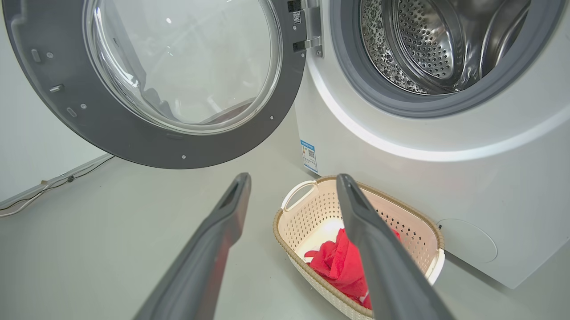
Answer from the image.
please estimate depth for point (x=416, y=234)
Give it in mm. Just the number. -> 408
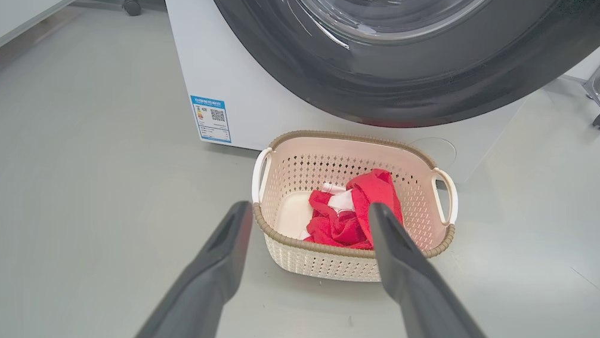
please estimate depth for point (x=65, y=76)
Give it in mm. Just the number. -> 783
